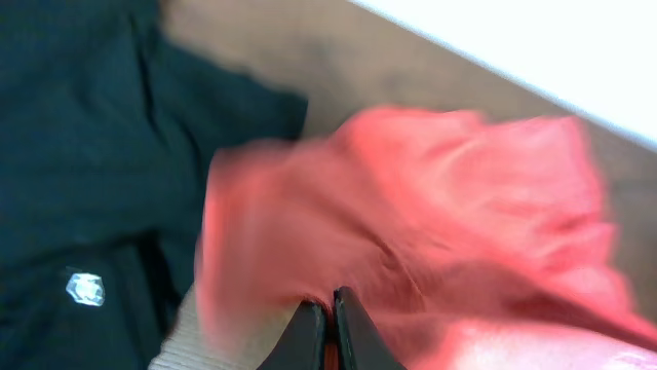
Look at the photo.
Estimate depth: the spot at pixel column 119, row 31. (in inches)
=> About 11 in
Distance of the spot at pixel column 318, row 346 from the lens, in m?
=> About 0.06 m
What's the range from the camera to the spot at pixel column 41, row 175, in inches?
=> About 9 in
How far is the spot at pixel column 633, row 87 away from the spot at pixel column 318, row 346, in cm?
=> About 52 cm
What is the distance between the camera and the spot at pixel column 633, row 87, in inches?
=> About 16 in
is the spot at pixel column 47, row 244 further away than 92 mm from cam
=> Yes
